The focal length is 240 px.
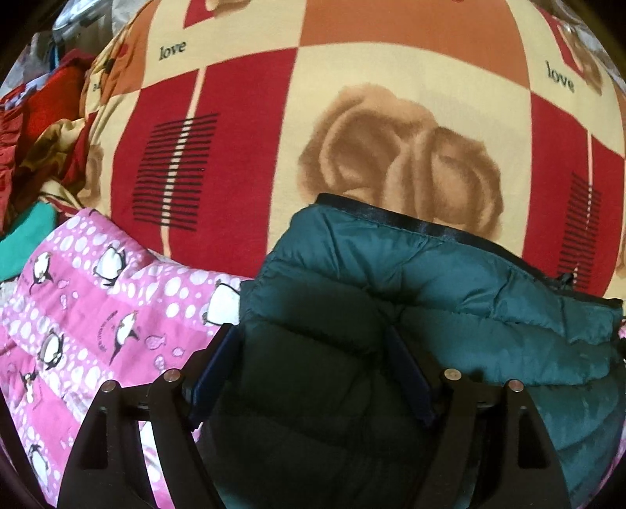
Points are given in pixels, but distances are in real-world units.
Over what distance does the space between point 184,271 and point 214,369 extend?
0.168 metres

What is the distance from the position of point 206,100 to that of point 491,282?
1.045ft

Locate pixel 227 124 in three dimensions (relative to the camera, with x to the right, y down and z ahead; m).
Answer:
(-0.091, -0.146, 0.213)

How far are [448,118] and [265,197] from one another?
0.616 feet

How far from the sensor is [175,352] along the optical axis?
0.533ft

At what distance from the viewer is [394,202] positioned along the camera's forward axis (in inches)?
7.61

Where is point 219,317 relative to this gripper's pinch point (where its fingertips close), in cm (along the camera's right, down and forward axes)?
(-8.2, 1.4, 6.6)

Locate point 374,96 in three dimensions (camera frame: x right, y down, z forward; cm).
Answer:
(5.4, -14.7, 17.2)

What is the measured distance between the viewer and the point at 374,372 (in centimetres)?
9.8

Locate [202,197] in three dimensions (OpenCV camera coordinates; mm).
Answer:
(-116, -69, 228)

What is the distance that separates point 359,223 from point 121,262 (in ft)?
0.895

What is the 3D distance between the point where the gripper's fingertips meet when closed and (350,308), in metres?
0.028

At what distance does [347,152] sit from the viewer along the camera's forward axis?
191 millimetres

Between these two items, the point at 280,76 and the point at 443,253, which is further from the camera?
the point at 280,76

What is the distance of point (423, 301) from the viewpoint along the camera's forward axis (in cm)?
11.8

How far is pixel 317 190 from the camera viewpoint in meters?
0.204

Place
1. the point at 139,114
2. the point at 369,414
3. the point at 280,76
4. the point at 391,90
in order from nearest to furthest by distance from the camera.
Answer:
the point at 369,414 < the point at 391,90 < the point at 280,76 < the point at 139,114

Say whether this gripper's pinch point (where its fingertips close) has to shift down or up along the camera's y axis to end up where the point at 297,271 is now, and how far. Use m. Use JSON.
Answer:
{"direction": "up", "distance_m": 0.030}

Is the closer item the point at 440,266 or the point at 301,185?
the point at 440,266

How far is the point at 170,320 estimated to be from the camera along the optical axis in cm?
18.1

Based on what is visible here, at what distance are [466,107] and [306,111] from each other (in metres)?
0.152

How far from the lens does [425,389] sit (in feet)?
0.218

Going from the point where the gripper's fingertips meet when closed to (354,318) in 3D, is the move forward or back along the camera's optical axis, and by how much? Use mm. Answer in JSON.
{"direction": "back", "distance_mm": 20}

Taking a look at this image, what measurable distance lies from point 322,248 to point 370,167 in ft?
0.347

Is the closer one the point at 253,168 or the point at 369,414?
the point at 369,414

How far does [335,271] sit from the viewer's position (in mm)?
125

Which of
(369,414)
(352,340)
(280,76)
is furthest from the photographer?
(280,76)
